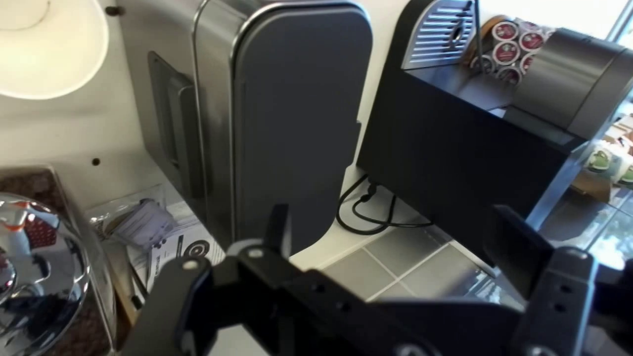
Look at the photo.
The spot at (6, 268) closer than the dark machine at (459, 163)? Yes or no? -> yes
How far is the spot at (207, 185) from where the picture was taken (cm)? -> 30.3 centimetres
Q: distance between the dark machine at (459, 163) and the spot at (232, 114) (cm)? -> 47.5 centimetres
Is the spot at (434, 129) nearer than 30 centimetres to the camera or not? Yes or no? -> no
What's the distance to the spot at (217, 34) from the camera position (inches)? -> 8.4 inches
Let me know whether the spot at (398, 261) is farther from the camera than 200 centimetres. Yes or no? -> no
